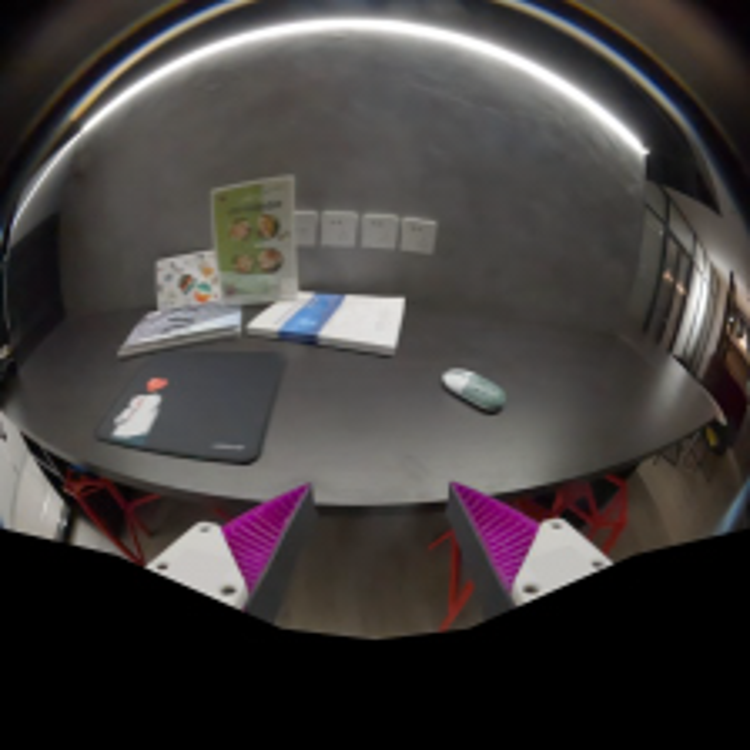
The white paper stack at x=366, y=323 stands 3.4 centimetres high.
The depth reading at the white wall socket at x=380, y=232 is 68.7 centimetres.
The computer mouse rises 2.6 centimetres from the work surface.
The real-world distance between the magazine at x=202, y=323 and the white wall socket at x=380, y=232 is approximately 48.4 centimetres.
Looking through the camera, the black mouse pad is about 36.9 centimetres away.
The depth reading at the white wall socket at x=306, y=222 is 65.3 centimetres.
